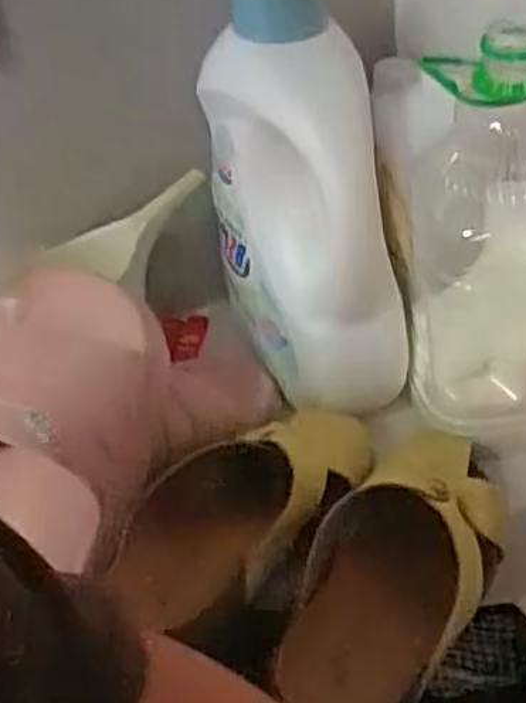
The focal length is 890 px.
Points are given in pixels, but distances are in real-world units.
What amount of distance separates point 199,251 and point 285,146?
166 mm

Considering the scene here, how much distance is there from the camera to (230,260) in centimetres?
68.2

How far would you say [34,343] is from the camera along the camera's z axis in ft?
1.842

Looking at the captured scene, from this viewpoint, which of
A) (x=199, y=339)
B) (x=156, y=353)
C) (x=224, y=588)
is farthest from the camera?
(x=199, y=339)

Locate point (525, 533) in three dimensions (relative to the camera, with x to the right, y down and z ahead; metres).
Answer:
(0.214, 0.149, 0.696)

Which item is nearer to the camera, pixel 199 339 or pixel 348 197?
pixel 348 197

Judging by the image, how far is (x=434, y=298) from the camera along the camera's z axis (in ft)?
1.950

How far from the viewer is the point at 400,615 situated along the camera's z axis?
48.2 centimetres

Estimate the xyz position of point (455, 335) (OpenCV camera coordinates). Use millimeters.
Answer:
(128, -10, 580)

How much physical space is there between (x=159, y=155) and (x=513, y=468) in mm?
408

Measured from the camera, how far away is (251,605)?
1.640 ft

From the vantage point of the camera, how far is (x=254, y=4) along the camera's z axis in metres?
0.594

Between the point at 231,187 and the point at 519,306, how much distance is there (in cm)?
21.8

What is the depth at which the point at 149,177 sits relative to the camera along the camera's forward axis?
82.9cm

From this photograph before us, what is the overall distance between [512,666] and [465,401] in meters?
0.179

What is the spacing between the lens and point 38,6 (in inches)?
27.42

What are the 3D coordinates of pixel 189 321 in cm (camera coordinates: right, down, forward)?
(-6.0, -2.4, 76.6)

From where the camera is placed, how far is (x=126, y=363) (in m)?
0.573

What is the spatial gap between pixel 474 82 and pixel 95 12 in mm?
313

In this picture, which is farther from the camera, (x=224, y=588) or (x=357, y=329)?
(x=357, y=329)

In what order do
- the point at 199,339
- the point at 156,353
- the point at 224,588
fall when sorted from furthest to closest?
1. the point at 199,339
2. the point at 156,353
3. the point at 224,588
